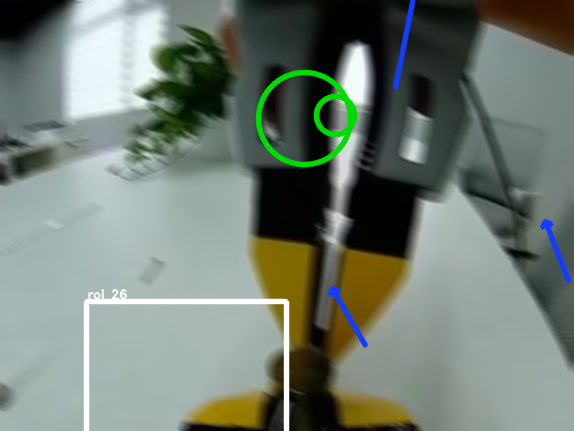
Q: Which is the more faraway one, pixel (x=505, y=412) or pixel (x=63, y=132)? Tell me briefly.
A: Pixel (x=63, y=132), I'd say.
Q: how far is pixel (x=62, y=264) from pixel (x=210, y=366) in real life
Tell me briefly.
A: Roughly 0.219 m.
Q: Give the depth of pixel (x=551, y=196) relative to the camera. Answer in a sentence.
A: I'd estimate 1.795 m.
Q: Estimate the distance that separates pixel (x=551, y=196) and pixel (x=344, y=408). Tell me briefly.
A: Close to 2.519 m.
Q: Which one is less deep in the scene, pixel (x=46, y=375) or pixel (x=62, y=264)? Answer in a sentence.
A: The closer one is pixel (x=46, y=375).
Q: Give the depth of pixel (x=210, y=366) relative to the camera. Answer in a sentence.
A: I'd estimate 0.171 m.
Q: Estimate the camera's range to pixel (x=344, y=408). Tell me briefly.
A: 0.087 m from the camera.
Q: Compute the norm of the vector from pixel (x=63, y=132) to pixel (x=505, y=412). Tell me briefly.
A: Somewhere around 4.567 m.
